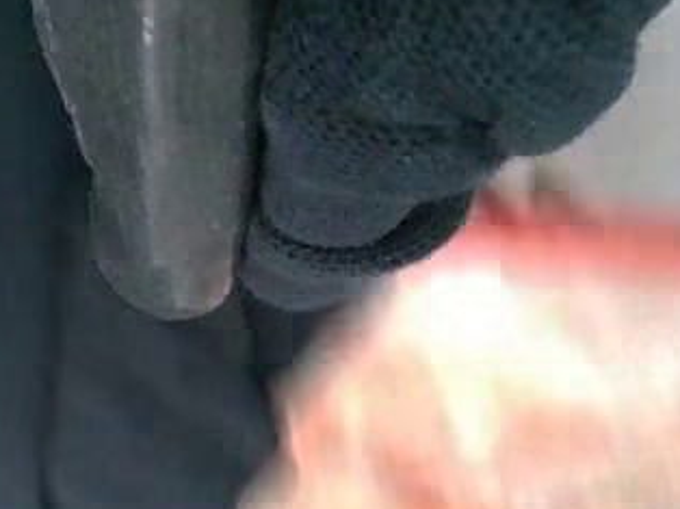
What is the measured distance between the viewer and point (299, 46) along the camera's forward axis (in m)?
0.068

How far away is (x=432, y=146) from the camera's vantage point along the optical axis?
0.066 m

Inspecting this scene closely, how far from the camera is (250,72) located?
2.70 inches

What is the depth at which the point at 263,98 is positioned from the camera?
0.224ft

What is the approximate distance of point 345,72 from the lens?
0.067 m

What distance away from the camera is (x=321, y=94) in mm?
67

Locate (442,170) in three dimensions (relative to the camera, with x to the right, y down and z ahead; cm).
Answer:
(0.7, -0.6, 6.7)

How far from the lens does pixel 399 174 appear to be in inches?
2.64

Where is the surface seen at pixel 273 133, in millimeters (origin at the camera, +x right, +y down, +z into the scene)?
(-5, -9, 69)

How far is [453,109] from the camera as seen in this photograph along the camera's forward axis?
6.7 centimetres

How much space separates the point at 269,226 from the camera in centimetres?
8.1
